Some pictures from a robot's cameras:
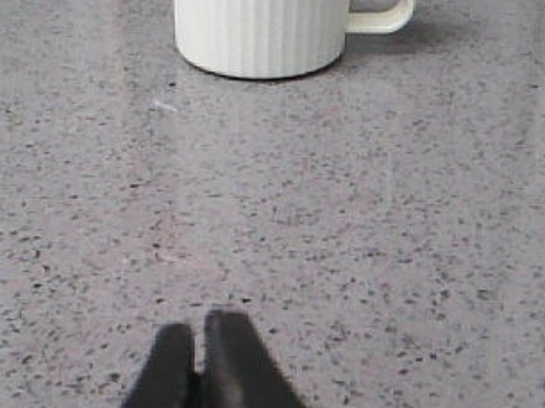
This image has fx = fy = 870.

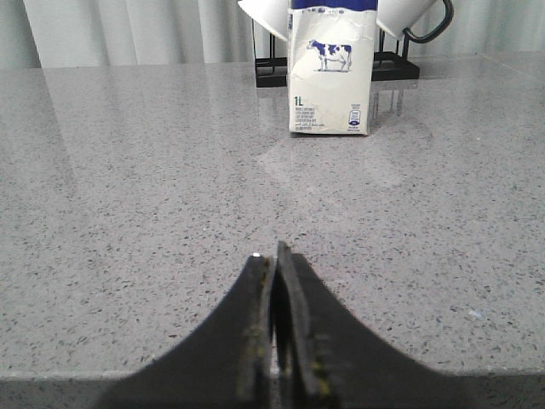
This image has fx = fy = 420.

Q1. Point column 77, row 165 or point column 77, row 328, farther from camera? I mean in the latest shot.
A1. Point column 77, row 165

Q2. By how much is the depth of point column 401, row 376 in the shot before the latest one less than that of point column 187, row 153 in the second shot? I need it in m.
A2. 0.165 metres

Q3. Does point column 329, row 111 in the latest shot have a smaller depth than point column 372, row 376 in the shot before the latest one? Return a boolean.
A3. False

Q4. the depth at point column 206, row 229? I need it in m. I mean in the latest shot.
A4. 0.265 metres

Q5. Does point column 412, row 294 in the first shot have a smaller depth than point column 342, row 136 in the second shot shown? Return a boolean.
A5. True

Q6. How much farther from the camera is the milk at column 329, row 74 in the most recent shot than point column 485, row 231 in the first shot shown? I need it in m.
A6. 0.101 metres

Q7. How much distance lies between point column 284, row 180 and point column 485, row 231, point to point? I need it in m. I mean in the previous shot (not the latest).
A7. 0.064 metres

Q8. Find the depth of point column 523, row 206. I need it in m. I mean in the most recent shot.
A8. 0.277 metres

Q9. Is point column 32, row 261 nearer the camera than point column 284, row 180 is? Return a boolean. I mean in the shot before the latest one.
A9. True

